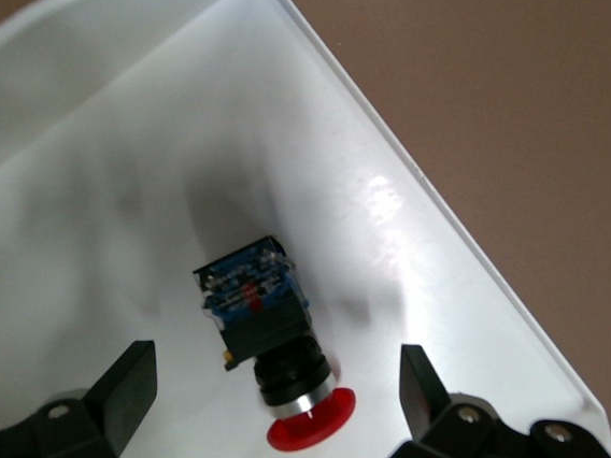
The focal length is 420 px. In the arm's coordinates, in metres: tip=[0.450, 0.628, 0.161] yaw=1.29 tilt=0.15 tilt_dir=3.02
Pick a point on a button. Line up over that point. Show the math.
Button: pixel (267, 333)
Going straight down, the gripper lands at: (281, 354)
Error right in the image ≈ -0.005 m
Error up in the image ≈ 0.008 m
Image right, in the arm's axes = (cos(yaw), sin(yaw)) = (cos(1.29), sin(1.29)) = (0.277, 0.961)
Image up, in the arm's axes = (-sin(yaw), cos(yaw)) = (-0.961, 0.277)
Move = error right × image right + error up × image up = -0.005 × (0.277, 0.961) + 0.008 × (-0.961, 0.277) = (-0.009, -0.003) m
Target = tip + move = (0.450, 0.628) + (-0.009, -0.003) = (0.441, 0.625) m
Distance to move = √((-0.009)² + (-0.003)²) = 0.009 m
Already lined up (within 0.02 m)? 0.009 < 0.02, so yes
